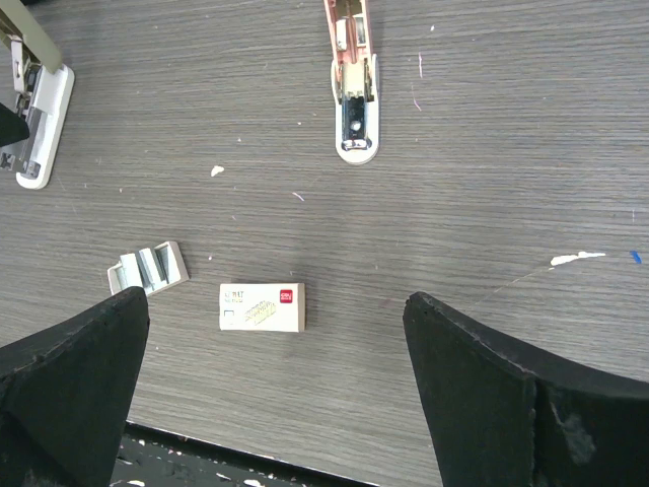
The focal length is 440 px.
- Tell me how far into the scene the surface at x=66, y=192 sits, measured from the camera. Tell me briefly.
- The camera is 338 mm from the surface at x=66, y=192.
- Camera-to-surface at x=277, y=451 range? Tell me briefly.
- Estimated at 285 mm.
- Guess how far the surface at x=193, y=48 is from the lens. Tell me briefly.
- Close to 323 mm.
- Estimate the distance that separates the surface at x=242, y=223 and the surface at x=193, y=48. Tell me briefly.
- About 141 mm.
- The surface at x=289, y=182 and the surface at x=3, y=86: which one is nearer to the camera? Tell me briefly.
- That's the surface at x=289, y=182.
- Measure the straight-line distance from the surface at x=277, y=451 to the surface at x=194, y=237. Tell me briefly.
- The distance is about 157 mm.
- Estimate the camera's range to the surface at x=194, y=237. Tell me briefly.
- I'd say 310 mm.
